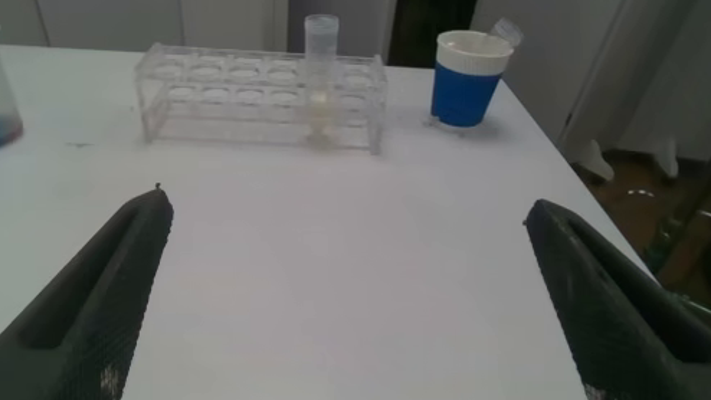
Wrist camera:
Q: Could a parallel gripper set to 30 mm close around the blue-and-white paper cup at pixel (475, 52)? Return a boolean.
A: false
